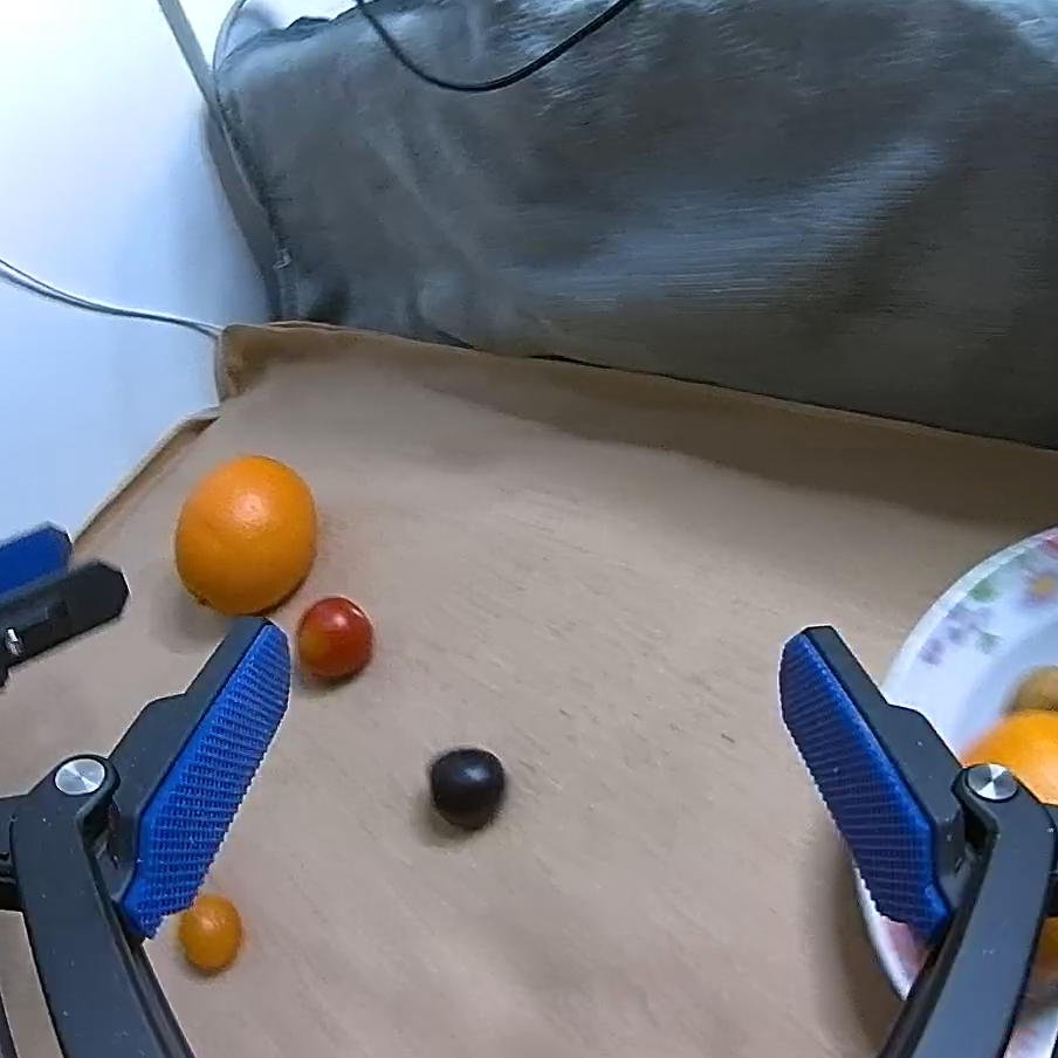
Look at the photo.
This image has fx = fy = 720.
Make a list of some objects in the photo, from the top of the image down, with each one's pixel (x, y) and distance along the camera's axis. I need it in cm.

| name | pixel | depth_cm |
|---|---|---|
| orange fruit | [246, 535] | 29.4 |
| red cherry tomato | [334, 637] | 26.8 |
| black round fruit | [467, 785] | 21.1 |
| orange fruit | [210, 932] | 18.8 |

